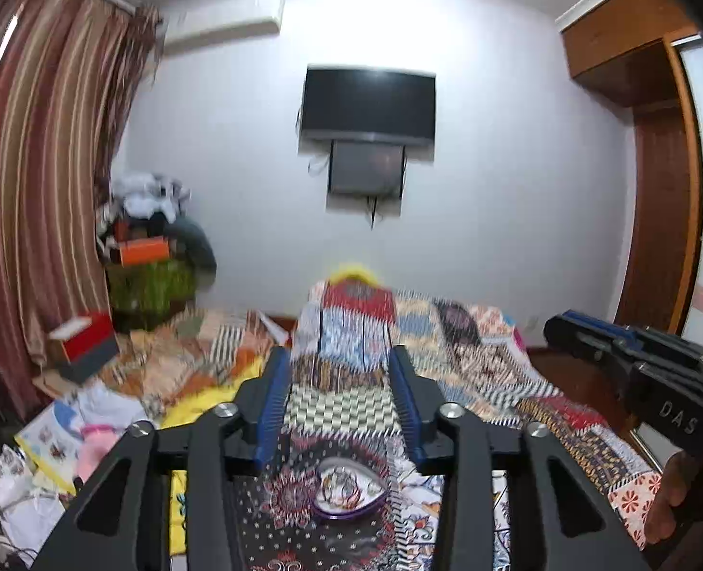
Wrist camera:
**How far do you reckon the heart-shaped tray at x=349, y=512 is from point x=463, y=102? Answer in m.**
1.88

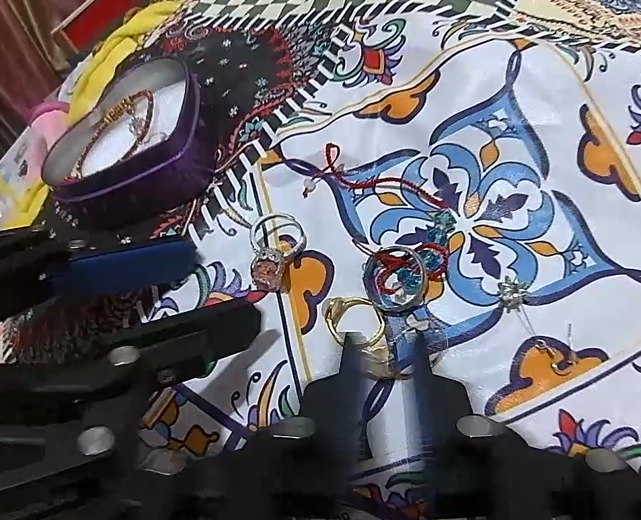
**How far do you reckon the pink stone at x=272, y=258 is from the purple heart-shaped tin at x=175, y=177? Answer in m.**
0.06

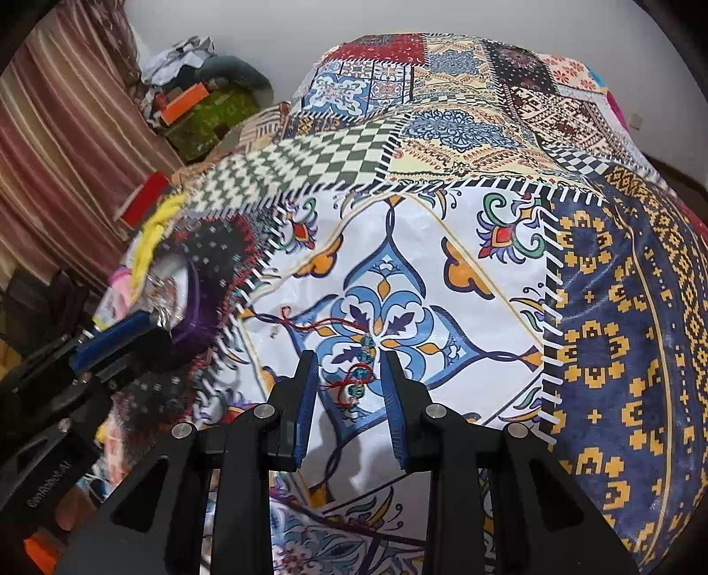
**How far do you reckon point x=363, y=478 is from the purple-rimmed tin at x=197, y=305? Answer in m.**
0.15

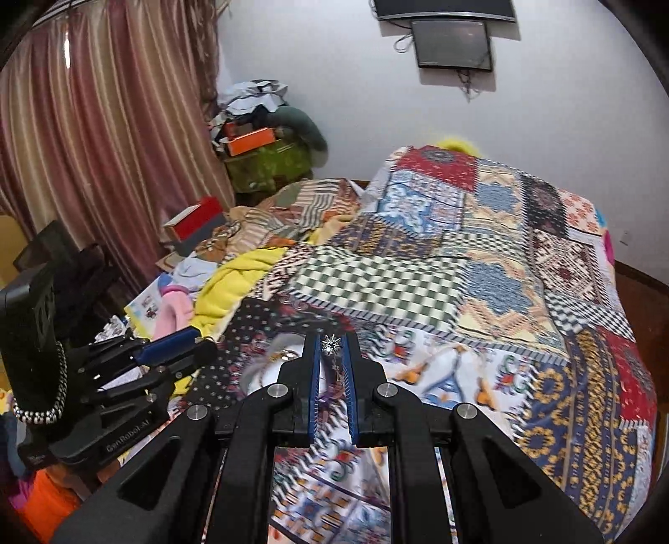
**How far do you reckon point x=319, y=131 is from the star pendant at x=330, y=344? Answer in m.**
1.66

